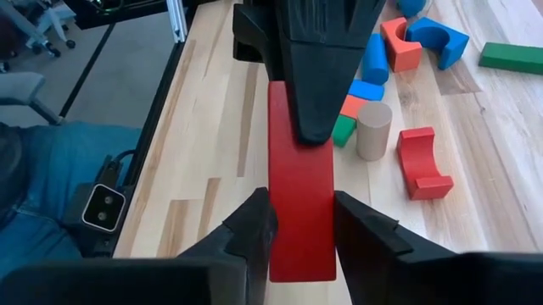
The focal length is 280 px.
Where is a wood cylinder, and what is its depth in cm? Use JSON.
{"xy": [374, 119], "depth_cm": 24.0}
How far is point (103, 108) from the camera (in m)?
1.878
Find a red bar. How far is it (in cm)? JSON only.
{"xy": [300, 165], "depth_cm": 10.1}
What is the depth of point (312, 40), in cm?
9.5
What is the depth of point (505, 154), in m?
0.257
